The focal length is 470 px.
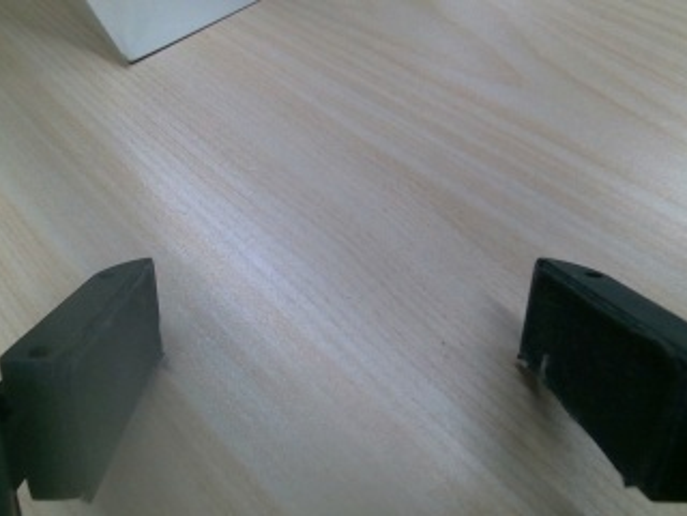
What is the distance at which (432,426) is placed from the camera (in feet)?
0.32

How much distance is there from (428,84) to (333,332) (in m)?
0.09

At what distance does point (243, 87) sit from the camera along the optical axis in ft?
0.46

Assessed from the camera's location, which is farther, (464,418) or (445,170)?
(445,170)

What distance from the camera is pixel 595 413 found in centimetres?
7.5

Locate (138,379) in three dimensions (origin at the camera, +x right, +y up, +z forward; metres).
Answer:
(-0.037, -0.022, 0.080)

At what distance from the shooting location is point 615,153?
13.7cm

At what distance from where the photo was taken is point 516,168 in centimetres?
13.2

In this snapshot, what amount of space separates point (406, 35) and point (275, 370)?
4.68 inches

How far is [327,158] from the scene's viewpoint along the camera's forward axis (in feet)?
0.42

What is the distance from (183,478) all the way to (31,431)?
39 mm

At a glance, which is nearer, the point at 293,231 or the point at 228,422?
the point at 228,422

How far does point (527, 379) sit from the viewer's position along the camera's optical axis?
104mm

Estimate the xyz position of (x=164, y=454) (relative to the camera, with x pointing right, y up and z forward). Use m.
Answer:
(-0.036, -0.039, 0.090)

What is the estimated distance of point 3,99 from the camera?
0.435 ft

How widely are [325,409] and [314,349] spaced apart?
1.3cm

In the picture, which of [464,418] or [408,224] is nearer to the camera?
[464,418]
